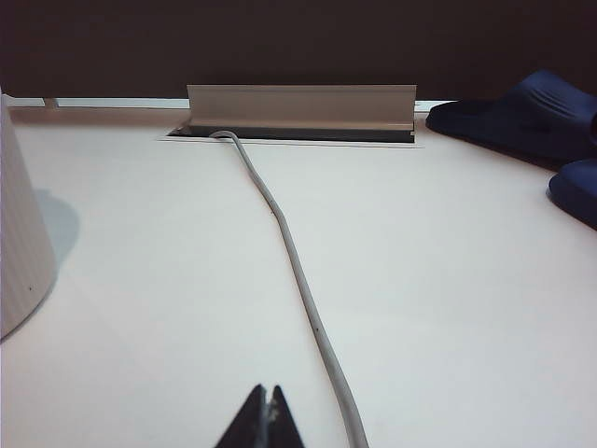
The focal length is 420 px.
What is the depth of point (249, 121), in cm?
71.7
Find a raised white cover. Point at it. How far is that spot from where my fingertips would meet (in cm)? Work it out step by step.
Where the fingertips would meet: pixel (264, 387), depth ≈ 9.6 cm
Raised white cover: pixel (300, 106), depth ≈ 68.7 cm
Ahead = object depth - fingertip depth = 68.7 - 9.6 = 59.1 cm
Right of the fingertips ≈ 0.4 cm
Down from the fingertips ≈ -22.5 cm
Straight-line distance = sqrt(ahead^2 + right^2 + down^2) = sqrt(59.1^2 + 0.4^2 + (-22.5)^2) = 63.2 cm
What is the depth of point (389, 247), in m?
0.382
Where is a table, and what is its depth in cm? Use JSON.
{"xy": [448, 309], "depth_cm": 31.3}
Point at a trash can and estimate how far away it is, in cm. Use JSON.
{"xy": [19, 253], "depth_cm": 30.0}
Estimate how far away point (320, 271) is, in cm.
35.9
